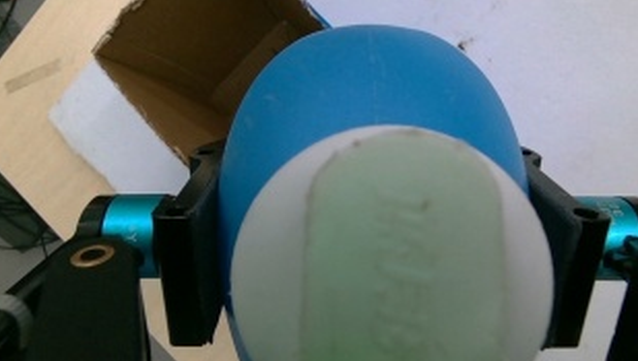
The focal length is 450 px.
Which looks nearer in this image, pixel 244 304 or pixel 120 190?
pixel 244 304

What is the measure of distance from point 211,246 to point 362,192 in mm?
40

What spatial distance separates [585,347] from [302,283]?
37.2 centimetres

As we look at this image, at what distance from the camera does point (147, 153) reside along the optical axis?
40.2 centimetres

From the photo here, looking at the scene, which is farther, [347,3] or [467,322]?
[347,3]

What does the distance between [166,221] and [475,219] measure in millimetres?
51

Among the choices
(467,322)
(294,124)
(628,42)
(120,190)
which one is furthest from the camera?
(120,190)

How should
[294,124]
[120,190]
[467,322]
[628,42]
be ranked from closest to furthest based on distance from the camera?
[467,322] → [294,124] → [628,42] → [120,190]

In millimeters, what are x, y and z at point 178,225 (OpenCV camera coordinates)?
(-25, 8, 79)

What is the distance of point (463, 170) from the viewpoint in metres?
0.061

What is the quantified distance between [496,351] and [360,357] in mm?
18

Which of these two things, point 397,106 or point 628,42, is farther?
point 628,42

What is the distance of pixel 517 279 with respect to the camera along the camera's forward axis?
61mm

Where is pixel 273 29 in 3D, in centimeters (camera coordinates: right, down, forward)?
(-3.8, -12.6, 37.1)

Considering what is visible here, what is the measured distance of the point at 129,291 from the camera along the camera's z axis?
0.065 metres

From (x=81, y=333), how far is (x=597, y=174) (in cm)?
38.0

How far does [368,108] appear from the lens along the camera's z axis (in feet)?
0.254

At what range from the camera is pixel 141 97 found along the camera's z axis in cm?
24.8

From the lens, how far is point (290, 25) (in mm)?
365

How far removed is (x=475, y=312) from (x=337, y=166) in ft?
0.087

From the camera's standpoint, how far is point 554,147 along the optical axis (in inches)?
13.78

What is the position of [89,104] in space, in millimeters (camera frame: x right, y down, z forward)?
(-212, -71, 411)

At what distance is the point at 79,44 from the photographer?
1.366 feet
